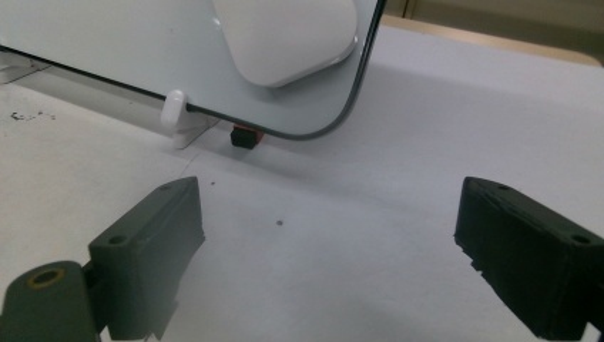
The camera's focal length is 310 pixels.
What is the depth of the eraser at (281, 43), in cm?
16.7
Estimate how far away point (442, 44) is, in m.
0.330
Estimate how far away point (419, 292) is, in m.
0.137
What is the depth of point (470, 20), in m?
1.293
